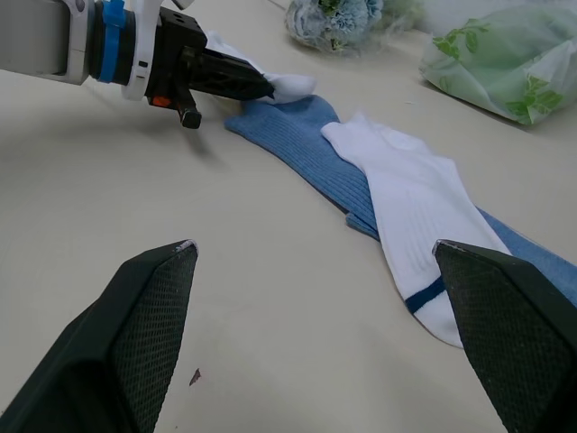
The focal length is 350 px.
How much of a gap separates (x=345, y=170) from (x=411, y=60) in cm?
31.8

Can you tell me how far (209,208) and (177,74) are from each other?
0.338ft

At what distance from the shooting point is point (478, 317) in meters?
0.081

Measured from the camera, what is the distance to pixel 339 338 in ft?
0.554

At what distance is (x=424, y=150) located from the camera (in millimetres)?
296

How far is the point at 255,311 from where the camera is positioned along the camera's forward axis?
0.564 feet

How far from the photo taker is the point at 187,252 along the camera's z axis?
94 millimetres

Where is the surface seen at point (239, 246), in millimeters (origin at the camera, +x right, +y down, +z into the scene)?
(-28, 17, 200)

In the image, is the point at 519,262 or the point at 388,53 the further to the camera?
the point at 388,53

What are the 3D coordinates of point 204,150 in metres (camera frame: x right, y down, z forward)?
(-0.063, -0.049, 0.262)

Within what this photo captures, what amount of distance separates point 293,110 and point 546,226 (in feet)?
0.714

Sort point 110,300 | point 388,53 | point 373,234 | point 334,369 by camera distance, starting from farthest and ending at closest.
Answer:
point 388,53
point 373,234
point 334,369
point 110,300

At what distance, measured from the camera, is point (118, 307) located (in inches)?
2.50

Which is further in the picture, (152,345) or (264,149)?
(264,149)

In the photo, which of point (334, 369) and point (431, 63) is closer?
point (334, 369)

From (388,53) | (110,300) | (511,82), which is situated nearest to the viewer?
(110,300)

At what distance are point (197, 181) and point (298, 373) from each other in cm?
13.8

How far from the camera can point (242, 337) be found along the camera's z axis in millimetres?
161

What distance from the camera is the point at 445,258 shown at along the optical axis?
98mm

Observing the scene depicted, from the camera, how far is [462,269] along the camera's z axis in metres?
0.088

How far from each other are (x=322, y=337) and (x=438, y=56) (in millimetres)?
368

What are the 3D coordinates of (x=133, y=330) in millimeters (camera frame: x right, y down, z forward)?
(-28, 20, 62)
